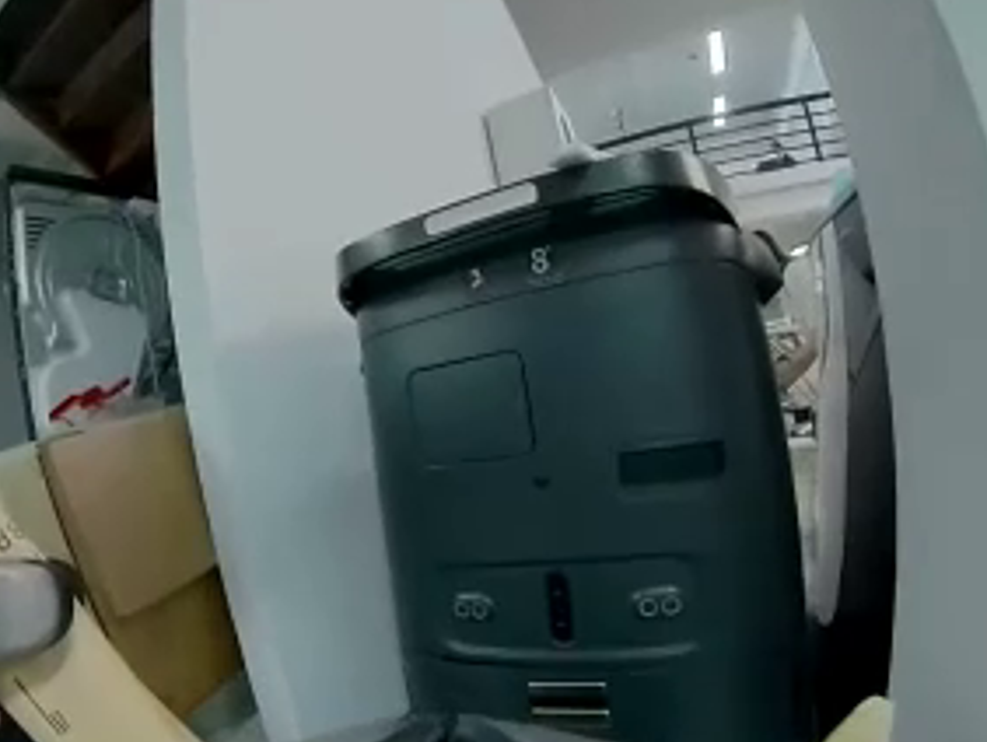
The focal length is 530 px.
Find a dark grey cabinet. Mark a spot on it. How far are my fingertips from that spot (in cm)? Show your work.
Where the fingertips would meet: pixel (422, 702), depth: about 10.7 cm
Dark grey cabinet: pixel (565, 484), depth: about 58.9 cm
Forward = object depth - fingertip depth = 58.9 - 10.7 = 48.2 cm
Right of the fingertips: about 13.2 cm
Down from the fingertips: about -1.8 cm
Distance = sqrt(forward^2 + right^2 + down^2) = sqrt(48.2^2 + 13.2^2 + (-1.8)^2) = 50.0 cm
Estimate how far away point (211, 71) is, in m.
0.698
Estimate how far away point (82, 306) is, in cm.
129.2
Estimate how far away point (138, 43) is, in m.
1.378
